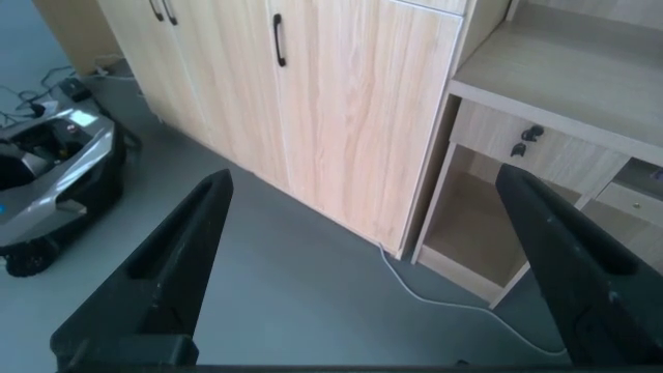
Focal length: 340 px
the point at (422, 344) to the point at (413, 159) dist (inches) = 20.4
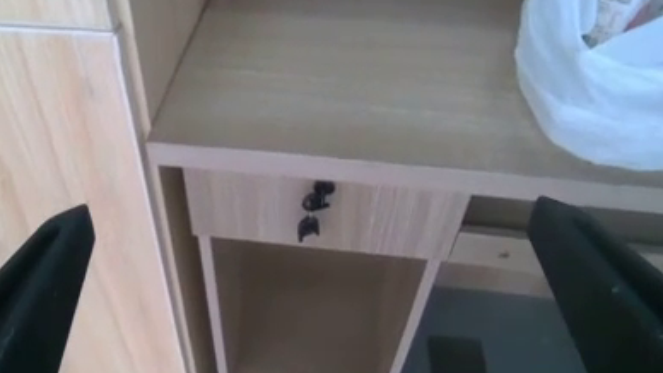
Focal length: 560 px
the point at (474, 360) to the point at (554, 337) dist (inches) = 6.8
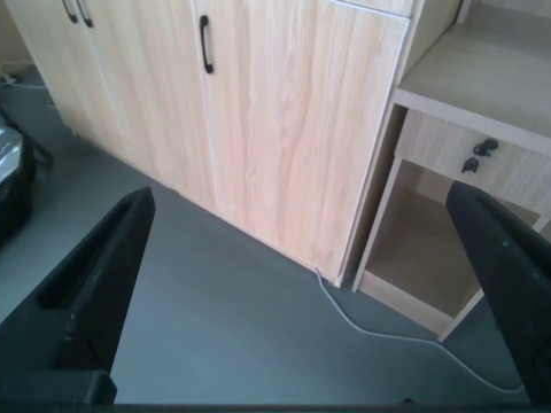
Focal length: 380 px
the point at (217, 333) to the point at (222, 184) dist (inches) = 15.7
